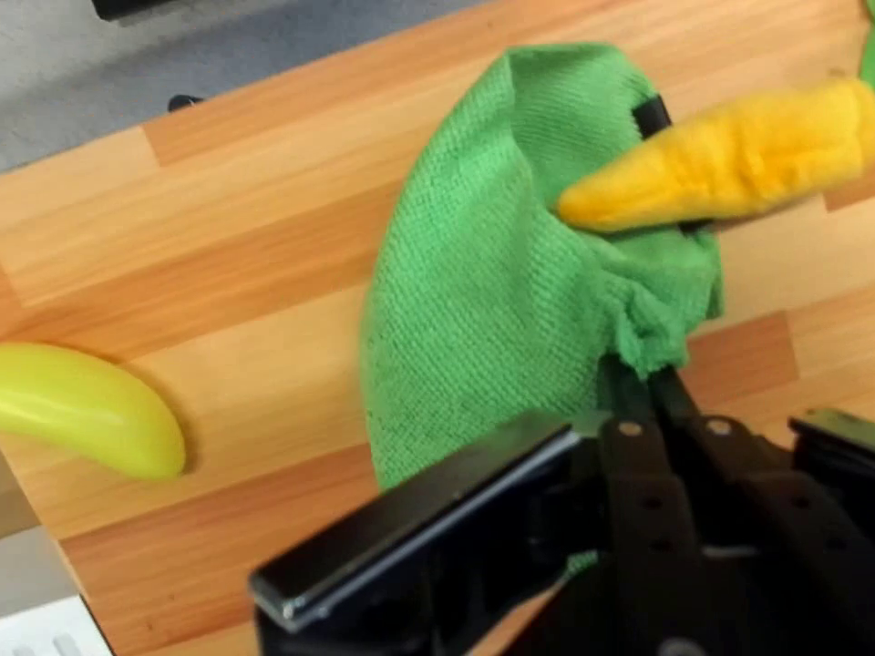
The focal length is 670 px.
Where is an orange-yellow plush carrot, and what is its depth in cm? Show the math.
Position in the image: (772, 147)
Endpoints: (705, 110), (735, 216)
Size in the image = sqrt((735 - 705)^2 + (216 - 110)^2) = 110 px
Actual size: about 3.4 cm
Distance from the camera = focal length * actual size / size in the image = 670 * 3.4 / 110 = 20.7 cm
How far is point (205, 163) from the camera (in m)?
0.244
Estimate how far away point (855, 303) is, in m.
0.253
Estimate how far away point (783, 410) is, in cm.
26.3
